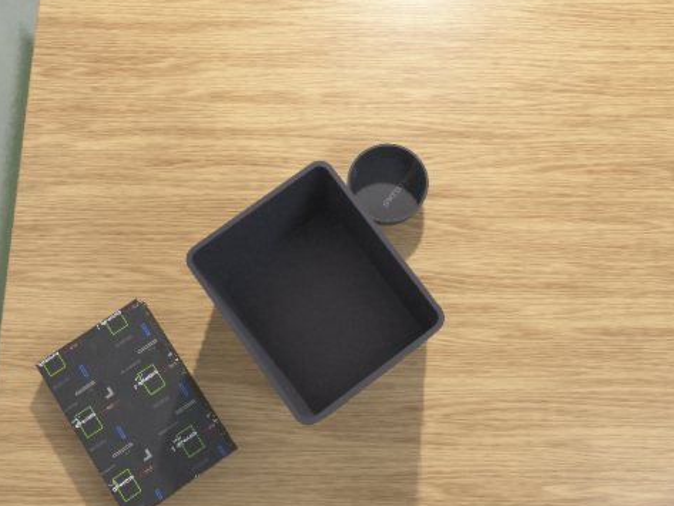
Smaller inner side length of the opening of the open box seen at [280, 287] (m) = 0.108
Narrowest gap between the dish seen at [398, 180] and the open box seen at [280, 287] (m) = 0.010
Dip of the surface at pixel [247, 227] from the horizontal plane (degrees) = 90
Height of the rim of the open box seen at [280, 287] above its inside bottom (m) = 0.115
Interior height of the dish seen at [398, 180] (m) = 0.023
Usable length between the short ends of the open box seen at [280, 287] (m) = 0.132
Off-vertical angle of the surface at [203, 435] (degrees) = 90
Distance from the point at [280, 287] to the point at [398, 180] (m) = 0.132
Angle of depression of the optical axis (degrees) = 78
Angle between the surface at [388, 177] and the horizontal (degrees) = 0
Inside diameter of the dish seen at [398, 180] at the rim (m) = 0.062
